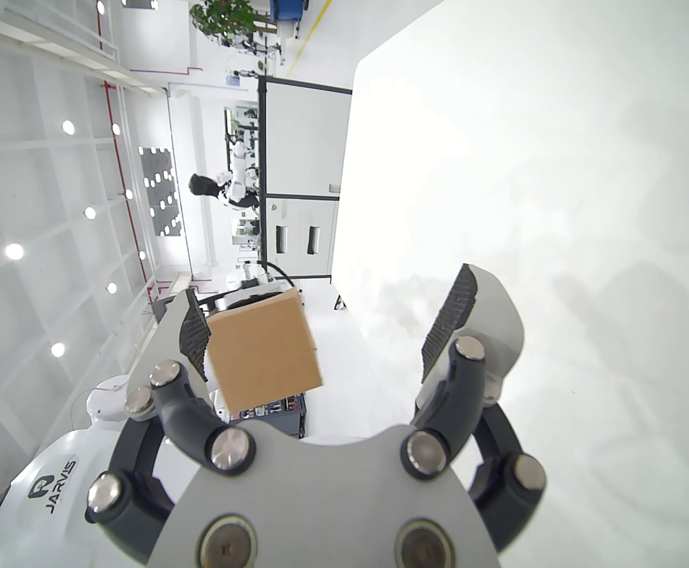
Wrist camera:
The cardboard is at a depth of 21.1 cm.
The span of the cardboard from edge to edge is 8.2 cm.
